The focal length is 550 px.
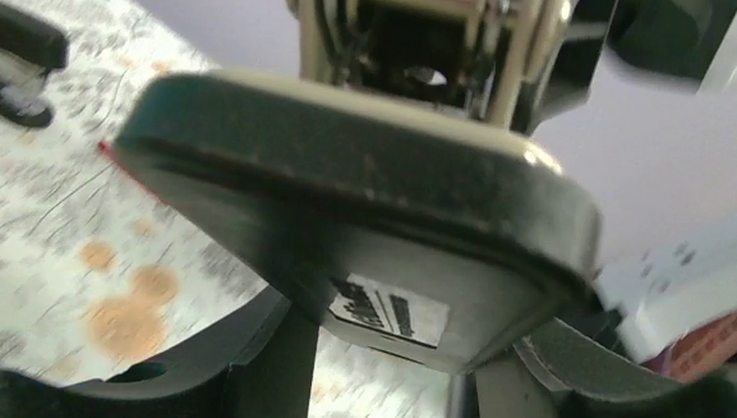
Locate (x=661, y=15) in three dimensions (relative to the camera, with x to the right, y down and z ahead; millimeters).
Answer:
(140, -92, 249)

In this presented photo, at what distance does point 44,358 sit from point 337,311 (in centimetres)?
26.1

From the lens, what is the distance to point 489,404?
0.108 metres

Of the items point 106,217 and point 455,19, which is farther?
point 106,217

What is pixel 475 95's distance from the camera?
7.0 centimetres

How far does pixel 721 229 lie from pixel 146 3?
0.680 meters

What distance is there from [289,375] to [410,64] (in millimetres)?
61

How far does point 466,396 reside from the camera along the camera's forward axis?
0.480 metres

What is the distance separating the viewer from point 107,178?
0.414 metres

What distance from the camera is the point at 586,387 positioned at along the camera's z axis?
0.063m

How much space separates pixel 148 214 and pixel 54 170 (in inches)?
2.63

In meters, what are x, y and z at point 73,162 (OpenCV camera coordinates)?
(-0.209, -0.033, 0.404)

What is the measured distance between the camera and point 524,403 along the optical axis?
0.258ft

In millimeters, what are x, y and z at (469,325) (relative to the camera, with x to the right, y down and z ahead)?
(14, 16, 76)

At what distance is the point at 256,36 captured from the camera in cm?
69.5

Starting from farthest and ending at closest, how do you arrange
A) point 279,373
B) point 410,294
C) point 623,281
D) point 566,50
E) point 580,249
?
1. point 623,281
2. point 566,50
3. point 279,373
4. point 410,294
5. point 580,249

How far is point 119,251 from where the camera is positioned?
0.373 metres

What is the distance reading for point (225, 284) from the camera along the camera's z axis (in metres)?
0.410

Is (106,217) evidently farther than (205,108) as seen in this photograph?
Yes

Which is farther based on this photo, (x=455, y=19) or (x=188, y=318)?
(x=188, y=318)

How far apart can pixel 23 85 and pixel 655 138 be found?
65.7 cm

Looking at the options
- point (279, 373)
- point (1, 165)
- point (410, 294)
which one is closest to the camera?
point (410, 294)

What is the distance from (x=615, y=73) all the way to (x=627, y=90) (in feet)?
0.088
